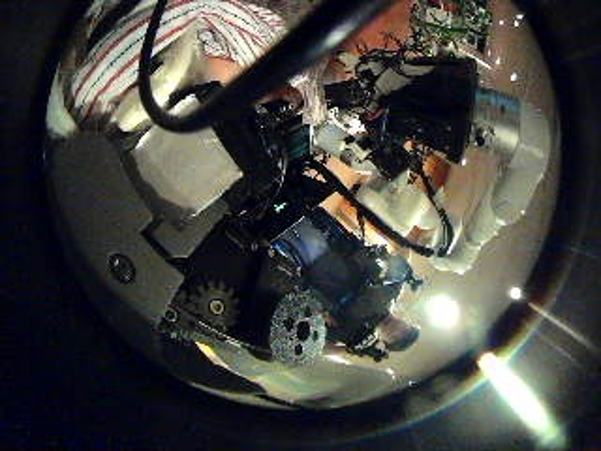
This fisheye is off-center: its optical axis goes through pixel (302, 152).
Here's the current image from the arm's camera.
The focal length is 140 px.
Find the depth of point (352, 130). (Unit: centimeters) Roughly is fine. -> 87 centimeters
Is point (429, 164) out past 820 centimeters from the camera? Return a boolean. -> false
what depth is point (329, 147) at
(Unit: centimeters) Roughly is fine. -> 46 centimeters
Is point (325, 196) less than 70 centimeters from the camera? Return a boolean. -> true
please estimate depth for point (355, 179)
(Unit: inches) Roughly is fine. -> 176 inches
